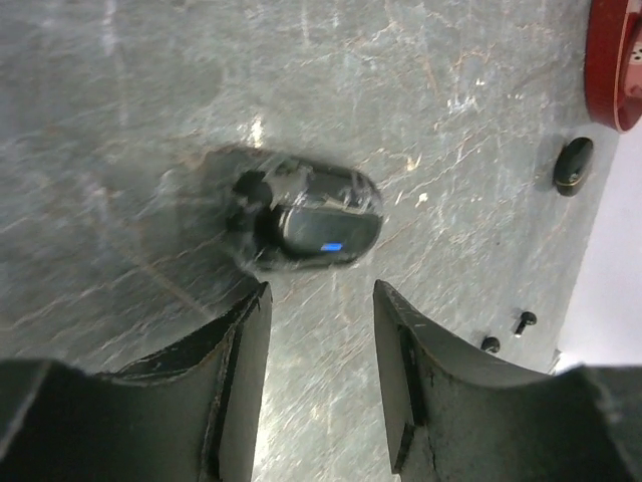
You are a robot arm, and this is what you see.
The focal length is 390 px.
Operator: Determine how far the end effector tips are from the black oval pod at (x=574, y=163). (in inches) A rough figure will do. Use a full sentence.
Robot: The distance from the fingertips to the black oval pod at (x=574, y=163) is 13 inches.
